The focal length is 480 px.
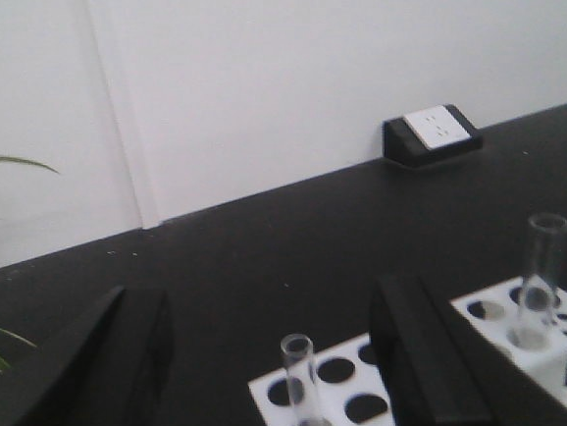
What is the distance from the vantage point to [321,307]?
514mm

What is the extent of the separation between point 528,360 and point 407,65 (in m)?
0.662

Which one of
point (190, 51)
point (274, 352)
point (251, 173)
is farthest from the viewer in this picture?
point (251, 173)

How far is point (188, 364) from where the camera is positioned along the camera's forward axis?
1.508ft

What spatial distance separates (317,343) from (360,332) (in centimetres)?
4.3

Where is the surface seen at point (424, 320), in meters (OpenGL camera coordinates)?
(0.028, -0.021, -0.098)

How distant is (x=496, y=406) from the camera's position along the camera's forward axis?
0.241ft

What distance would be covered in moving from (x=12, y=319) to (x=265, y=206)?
0.375 metres

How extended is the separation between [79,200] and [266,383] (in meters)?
0.509

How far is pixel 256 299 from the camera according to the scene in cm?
53.9

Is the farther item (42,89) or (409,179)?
(409,179)

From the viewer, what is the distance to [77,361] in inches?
3.33

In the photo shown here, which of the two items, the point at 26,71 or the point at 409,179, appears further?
the point at 409,179

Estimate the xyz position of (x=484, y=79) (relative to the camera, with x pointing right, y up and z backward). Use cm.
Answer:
(38.4, 25.8, -93.2)

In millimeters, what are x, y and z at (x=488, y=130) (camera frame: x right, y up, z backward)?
(399, 163, -952)

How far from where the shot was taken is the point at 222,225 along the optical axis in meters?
0.722

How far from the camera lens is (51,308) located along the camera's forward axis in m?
0.576

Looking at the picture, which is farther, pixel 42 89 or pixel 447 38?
pixel 447 38

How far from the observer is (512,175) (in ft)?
2.458

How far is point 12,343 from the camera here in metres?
0.529

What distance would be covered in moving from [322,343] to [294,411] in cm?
20.4

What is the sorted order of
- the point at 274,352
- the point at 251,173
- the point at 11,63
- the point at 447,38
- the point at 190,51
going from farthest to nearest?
the point at 447,38 > the point at 251,173 > the point at 190,51 > the point at 11,63 > the point at 274,352

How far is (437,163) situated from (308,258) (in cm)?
35.5
